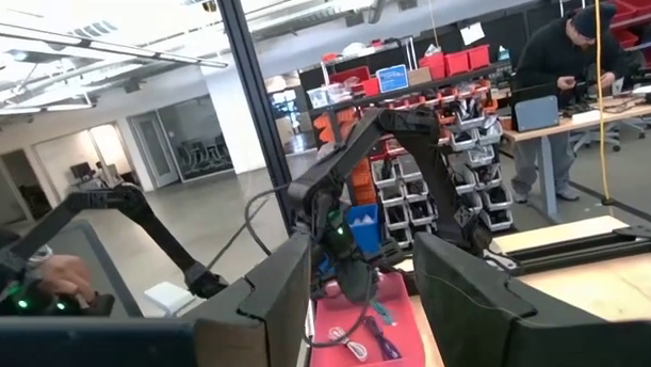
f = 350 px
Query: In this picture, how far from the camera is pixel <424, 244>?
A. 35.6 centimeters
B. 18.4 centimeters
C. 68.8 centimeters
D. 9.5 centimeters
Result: D.
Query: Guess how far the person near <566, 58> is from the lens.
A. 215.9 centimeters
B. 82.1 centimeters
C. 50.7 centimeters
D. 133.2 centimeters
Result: A.
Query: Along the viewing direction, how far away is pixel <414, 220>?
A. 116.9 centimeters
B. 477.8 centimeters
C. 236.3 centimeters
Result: C.
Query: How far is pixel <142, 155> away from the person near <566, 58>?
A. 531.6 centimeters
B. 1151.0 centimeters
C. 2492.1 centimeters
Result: A.
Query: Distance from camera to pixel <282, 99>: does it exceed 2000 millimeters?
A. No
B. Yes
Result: B.
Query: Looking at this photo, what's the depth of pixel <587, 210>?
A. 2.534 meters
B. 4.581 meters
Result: A.
